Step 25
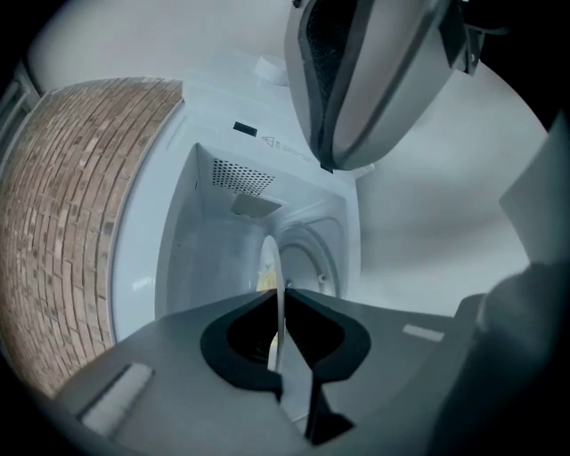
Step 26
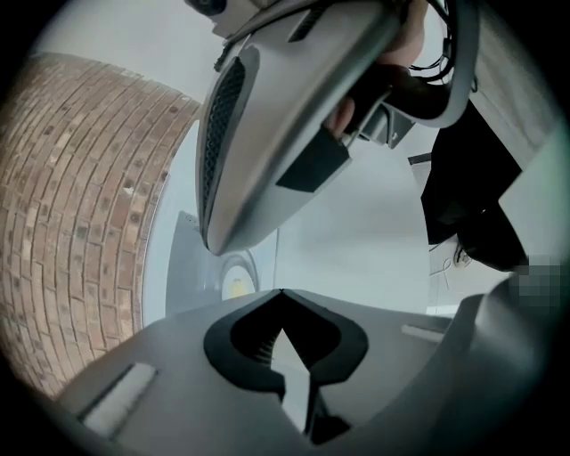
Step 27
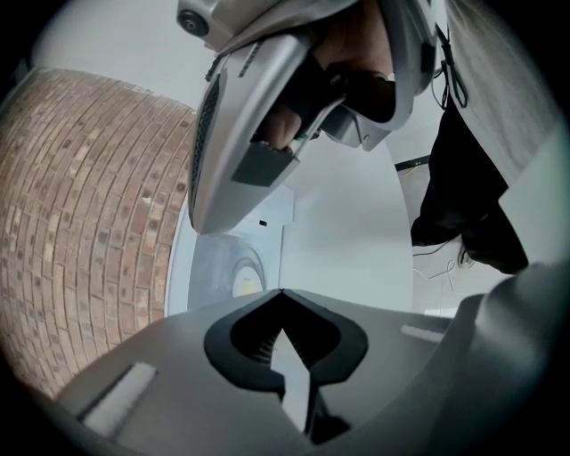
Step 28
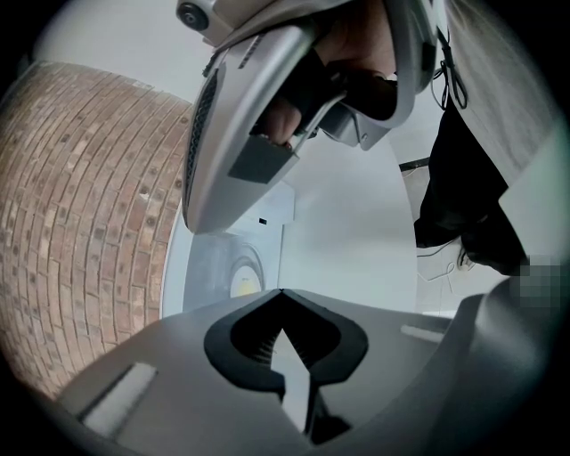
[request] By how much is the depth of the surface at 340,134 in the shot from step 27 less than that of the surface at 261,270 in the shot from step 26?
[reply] 18.0 centimeters.
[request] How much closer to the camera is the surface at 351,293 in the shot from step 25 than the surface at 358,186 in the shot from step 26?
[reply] 8.3 centimeters.
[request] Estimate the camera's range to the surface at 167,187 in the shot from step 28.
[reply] 39.4 centimeters.
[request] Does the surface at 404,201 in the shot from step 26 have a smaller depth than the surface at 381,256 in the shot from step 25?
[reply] No.
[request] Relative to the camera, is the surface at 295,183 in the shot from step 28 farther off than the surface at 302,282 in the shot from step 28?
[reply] Yes.
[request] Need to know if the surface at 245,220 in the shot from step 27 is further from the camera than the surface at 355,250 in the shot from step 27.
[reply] Yes.
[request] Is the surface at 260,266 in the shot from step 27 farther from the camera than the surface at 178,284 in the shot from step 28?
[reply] Yes.
